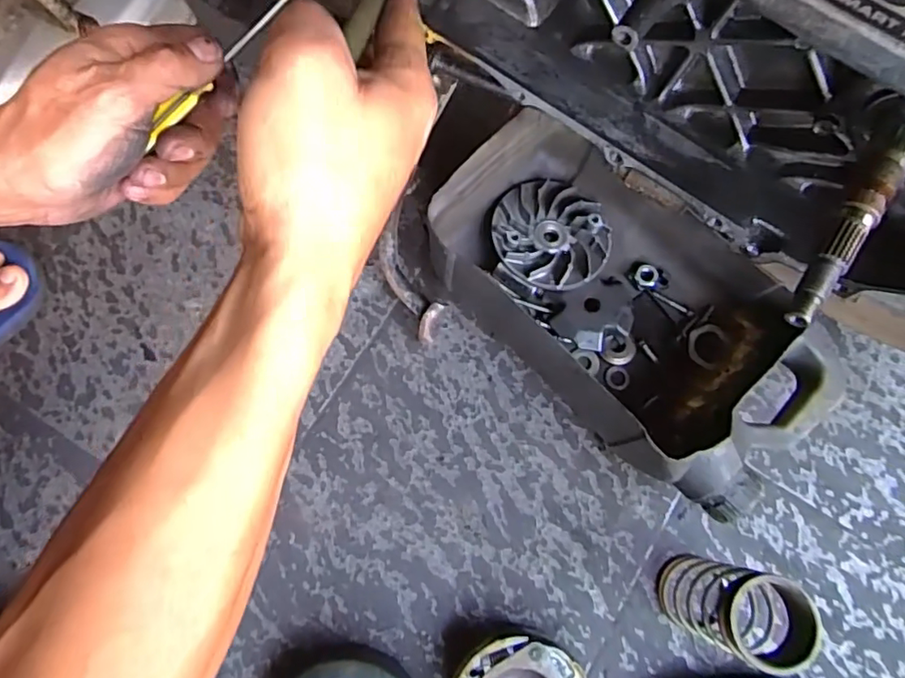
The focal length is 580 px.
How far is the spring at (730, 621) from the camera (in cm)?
42.2
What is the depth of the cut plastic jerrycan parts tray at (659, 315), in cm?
49.1
